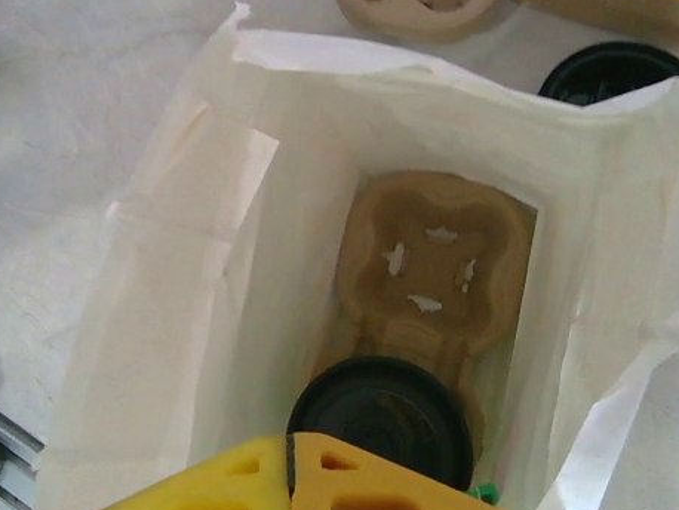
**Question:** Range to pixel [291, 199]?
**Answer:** approx. 25.3 cm

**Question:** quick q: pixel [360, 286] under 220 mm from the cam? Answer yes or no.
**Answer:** no

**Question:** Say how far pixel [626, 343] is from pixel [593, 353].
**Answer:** approx. 1.7 cm

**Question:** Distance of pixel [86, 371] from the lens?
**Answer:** approx. 15.8 cm

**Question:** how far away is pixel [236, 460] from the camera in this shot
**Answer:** approx. 8.0 cm

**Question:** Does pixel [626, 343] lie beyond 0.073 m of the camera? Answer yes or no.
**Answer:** yes

